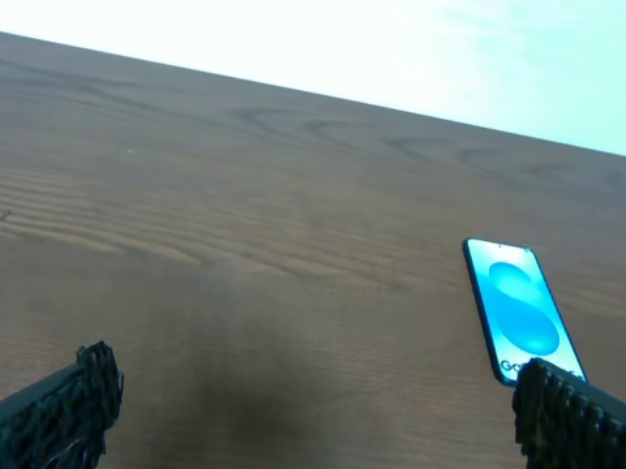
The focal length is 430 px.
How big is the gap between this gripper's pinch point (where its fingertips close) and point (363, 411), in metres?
0.207

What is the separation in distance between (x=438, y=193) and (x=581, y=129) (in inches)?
12.97

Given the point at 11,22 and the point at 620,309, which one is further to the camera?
the point at 11,22

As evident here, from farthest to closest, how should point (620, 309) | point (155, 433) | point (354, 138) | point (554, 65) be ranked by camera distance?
point (554, 65) > point (354, 138) > point (620, 309) > point (155, 433)

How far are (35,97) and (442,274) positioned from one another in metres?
0.471

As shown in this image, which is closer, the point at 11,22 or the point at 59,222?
the point at 59,222

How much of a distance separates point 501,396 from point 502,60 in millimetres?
461

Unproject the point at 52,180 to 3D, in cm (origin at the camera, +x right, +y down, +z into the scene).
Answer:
(-23.2, -4.8, 37.8)

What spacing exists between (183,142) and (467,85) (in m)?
0.402

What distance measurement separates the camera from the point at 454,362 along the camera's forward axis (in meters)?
0.323

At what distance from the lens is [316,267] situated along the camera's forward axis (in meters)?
0.366

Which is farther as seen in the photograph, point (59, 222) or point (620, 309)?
point (620, 309)

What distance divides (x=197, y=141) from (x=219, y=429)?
1.026 feet

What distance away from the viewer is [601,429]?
69 millimetres

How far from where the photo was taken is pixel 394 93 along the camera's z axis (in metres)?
0.606

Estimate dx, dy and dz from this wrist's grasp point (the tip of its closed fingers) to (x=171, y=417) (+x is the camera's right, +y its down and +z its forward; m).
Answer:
(-0.085, 0.076, 0.159)

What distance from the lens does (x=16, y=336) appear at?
27.1 cm

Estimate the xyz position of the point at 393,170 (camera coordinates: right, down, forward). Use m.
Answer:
(0.095, -0.077, 0.505)

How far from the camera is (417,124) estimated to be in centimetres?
60.4

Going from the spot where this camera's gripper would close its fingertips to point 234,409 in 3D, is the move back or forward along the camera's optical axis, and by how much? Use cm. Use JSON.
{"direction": "forward", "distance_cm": 17.1}

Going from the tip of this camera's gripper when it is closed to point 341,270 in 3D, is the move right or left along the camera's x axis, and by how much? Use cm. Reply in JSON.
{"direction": "right", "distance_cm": 2.4}

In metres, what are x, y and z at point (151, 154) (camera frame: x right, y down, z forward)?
(-0.164, -0.082, 0.433)

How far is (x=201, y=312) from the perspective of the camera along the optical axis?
31.2 cm

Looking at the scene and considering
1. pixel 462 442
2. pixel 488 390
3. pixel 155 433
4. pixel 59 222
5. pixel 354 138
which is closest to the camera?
pixel 155 433

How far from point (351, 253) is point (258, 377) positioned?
148mm

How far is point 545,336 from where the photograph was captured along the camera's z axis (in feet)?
1.144

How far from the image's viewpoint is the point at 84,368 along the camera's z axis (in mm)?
88
